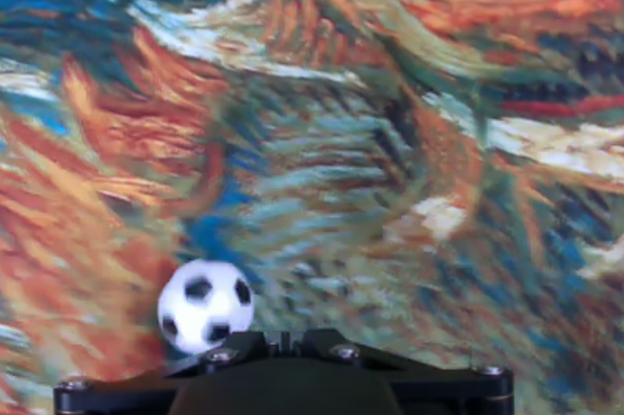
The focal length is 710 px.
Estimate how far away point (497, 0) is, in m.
0.28
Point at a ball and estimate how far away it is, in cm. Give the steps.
Location: (207, 296)
Opposite edges: (161, 327), (247, 279)
Span in pixels = √((247 − 161)² + (327 − 279)²) = 98 px
Actual span ≈ 3.6 cm
Distance = focal length × actual span ÷ span in pixels = 710 × 3.6 ÷ 98 = 26.1 cm
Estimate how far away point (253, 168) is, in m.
0.28
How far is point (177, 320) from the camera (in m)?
0.26
